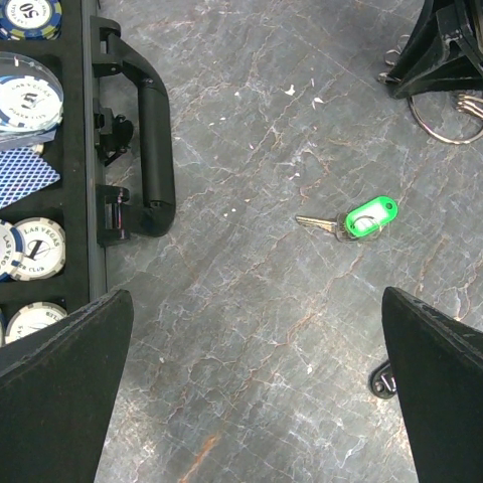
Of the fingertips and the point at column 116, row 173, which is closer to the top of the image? The point at column 116, row 173 is closer to the top edge than the fingertips.
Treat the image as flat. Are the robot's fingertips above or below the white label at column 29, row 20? In the image, the robot's fingertips are below the white label at column 29, row 20.
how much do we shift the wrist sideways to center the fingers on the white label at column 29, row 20 The left/right gap between the gripper fingers and the white label at column 29, row 20 measures 14.6 centimeters to the left.
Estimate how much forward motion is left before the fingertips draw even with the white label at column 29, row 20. Projected onto the approach axis, the distance from the fingertips to the white label at column 29, row 20 comes to 20.9 centimeters.
